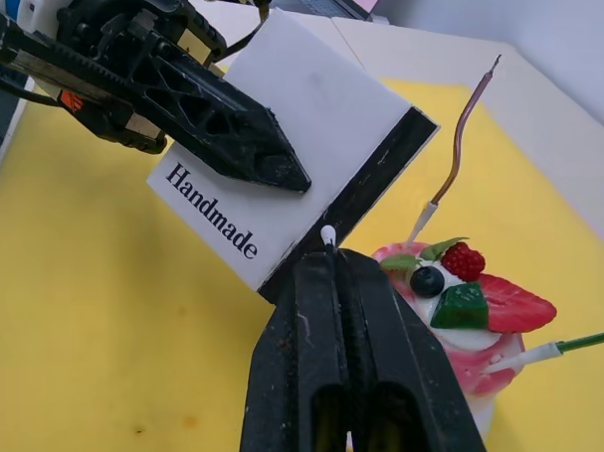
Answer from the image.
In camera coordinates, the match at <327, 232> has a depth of eleven centimetres.
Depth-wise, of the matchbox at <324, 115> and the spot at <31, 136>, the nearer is the matchbox at <324, 115>.
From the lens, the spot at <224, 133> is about thirteen centimetres away.
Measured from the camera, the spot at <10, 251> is twenty-one centimetres away.
